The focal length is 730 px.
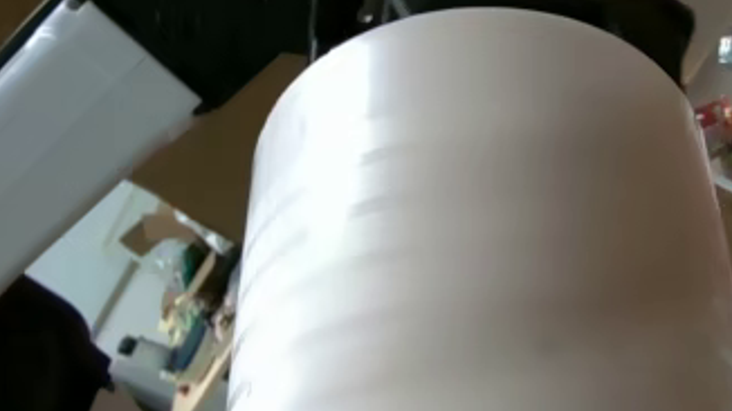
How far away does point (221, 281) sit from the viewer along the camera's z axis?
210.0 cm

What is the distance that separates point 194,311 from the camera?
6.960 feet

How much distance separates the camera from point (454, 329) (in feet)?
0.232

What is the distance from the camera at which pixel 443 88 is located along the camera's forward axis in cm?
8.3

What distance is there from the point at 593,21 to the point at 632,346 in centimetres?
12.0

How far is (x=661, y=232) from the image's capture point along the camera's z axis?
0.078 m

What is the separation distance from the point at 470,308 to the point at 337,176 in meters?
0.023

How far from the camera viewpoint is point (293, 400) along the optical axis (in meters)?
0.076

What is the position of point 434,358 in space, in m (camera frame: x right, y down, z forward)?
(0.007, 0.015, 0.070)

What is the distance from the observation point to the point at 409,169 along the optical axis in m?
0.079

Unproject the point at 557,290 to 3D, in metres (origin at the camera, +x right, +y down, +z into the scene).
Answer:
(0.019, 0.009, 0.071)

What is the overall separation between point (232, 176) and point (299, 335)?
0.778m

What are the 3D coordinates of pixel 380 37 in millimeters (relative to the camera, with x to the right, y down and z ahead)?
(2, -20, 90)

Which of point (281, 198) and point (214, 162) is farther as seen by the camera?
point (214, 162)

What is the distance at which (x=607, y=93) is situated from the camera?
0.276ft

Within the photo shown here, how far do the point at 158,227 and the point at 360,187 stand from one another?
222.8cm

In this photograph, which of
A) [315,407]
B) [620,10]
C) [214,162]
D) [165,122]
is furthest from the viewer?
[214,162]

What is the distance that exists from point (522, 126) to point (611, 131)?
11 millimetres

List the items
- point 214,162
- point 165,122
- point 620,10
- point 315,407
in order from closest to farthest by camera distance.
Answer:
point 315,407 < point 620,10 < point 165,122 < point 214,162

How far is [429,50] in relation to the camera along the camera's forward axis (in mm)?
86

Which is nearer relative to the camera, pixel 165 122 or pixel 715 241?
pixel 715 241
